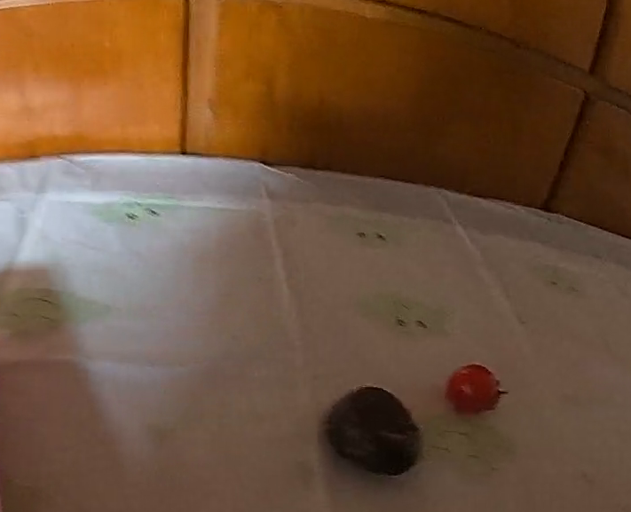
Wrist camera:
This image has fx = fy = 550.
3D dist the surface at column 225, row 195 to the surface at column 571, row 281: 30.6 cm.
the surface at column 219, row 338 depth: 27.6 cm.
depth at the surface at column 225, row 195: 41.0 cm.
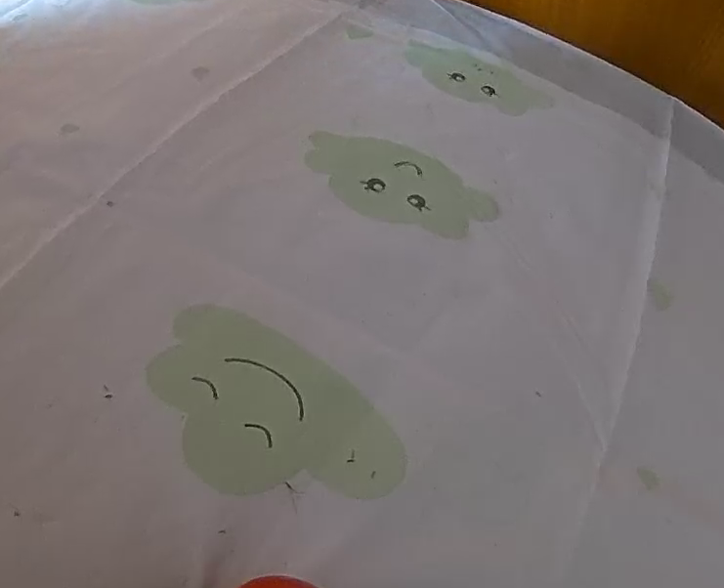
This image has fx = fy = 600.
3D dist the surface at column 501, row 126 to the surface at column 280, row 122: 8.9 cm.
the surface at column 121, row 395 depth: 13.6 cm.
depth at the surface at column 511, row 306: 17.7 cm.
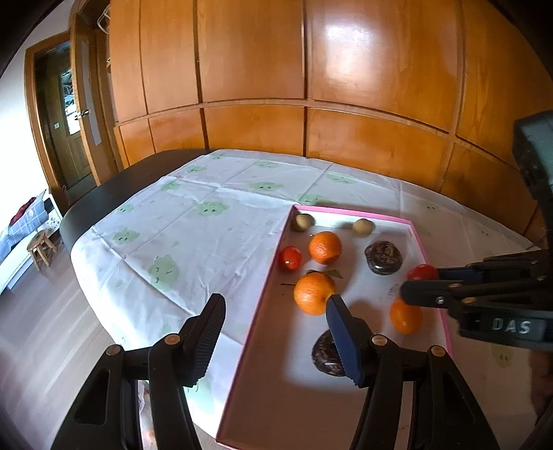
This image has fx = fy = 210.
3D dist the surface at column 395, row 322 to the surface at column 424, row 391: 13.8 cm.
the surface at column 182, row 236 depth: 30.7 cm.
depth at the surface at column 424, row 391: 4.6 cm.
